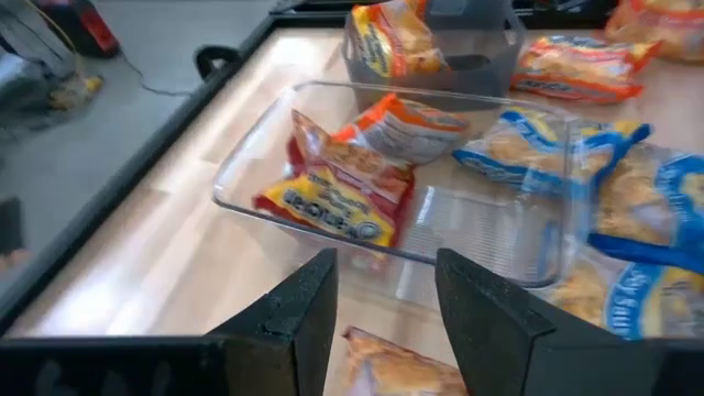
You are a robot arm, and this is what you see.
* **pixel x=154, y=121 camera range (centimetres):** 207.2
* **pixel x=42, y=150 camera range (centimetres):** 204.8
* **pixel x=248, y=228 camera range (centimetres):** 35.9
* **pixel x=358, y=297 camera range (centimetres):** 29.5
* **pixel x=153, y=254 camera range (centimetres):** 35.4
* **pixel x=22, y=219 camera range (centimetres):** 168.6
